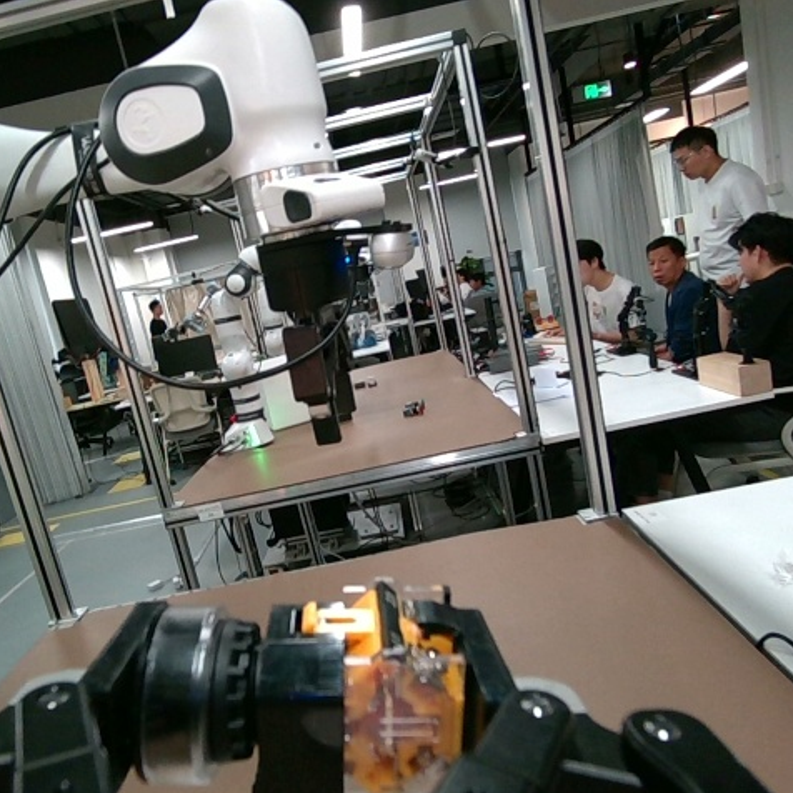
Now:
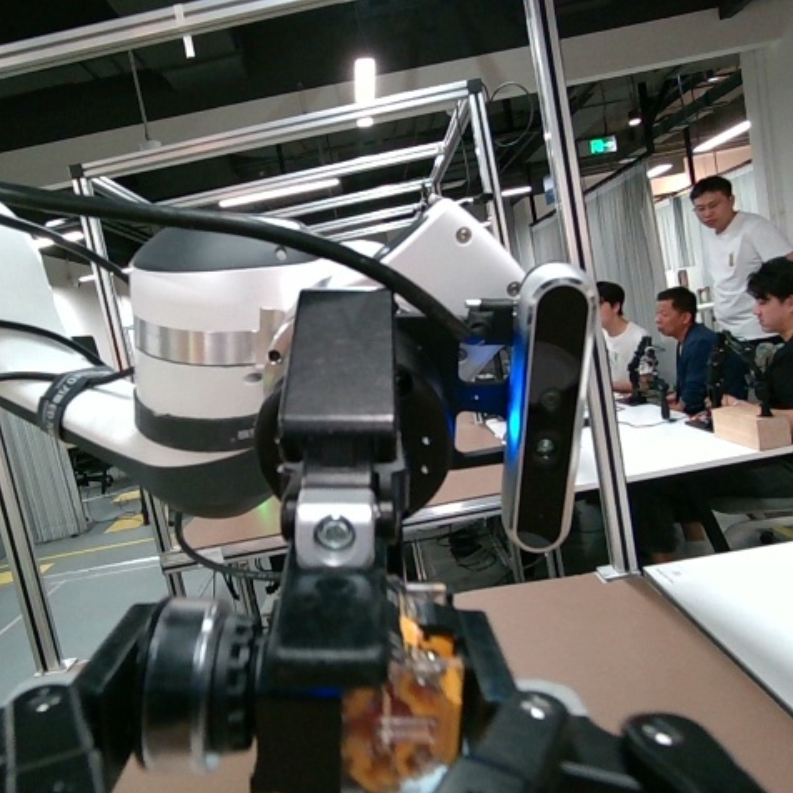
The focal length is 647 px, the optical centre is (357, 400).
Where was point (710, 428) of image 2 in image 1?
[695, 376]
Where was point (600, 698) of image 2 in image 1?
[579, 633]
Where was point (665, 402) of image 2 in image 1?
[653, 351]
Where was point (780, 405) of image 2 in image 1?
[761, 352]
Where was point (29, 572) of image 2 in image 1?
[39, 530]
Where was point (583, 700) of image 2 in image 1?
[559, 630]
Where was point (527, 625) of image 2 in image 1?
[510, 565]
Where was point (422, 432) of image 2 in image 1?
moved
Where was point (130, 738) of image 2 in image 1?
on the gripper
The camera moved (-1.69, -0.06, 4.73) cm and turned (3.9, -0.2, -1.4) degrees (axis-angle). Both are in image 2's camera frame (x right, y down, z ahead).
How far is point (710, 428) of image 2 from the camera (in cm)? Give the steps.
Same point in image 1: (695, 376)
Lens distortion: small
Without the rotation = (695, 376) rotated by (-3.9, 0.2, 1.4) degrees = (698, 428)
Shift in x = 698 - 710 = -12 px
Pixels from centre = 698 - 357 = 341 px
Depth = (focal length * move right - pixels from centre * move ahead) / shift = (647 * (-1.69) - 341 * 4.73) / (-12) = (-1093.43 - 1612.93) / (-12) = -2706.36 / (-12) = 225.5 cm
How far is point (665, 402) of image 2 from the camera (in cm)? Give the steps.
Same point in image 1: (653, 351)
Lens distortion: small
Without the rotation = (653, 351) rotated by (-3.9, 0.2, 1.4) degrees = (656, 402)
Shift in x = 656 - 665 = -9 px, too small to triangulate
Estimated depth ≈ 259.8 cm
